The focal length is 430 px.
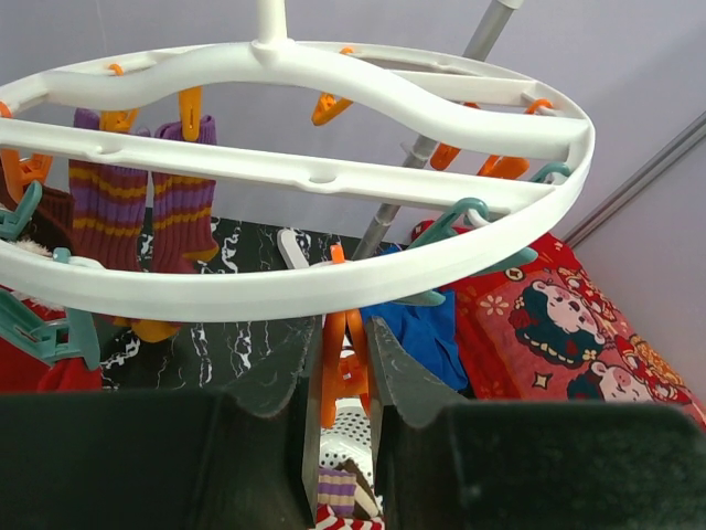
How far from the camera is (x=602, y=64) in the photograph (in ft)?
2.181

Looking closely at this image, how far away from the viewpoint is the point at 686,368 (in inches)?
31.10

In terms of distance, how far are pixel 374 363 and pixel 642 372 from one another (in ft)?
2.596

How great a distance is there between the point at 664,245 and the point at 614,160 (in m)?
0.197

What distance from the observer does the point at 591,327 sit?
0.719 metres

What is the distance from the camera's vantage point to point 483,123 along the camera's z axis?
0.217 meters

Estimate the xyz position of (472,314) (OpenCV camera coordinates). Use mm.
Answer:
(214, 82, 779)

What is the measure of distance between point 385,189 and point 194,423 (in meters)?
0.144

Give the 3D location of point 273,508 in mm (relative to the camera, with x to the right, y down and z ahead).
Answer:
(-12, 35, 62)

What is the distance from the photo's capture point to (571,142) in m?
0.205

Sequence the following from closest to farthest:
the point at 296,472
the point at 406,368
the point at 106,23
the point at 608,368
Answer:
1. the point at 296,472
2. the point at 406,368
3. the point at 106,23
4. the point at 608,368

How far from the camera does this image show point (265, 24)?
0.216 meters

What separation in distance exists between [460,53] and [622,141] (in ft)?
1.365

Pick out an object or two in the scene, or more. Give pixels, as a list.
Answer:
- orange clip (332, 387)
- hanger (276, 293)

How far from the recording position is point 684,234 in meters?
0.818

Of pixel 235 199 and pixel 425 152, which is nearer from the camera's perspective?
pixel 425 152

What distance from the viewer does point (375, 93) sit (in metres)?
0.225

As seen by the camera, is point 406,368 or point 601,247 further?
point 601,247
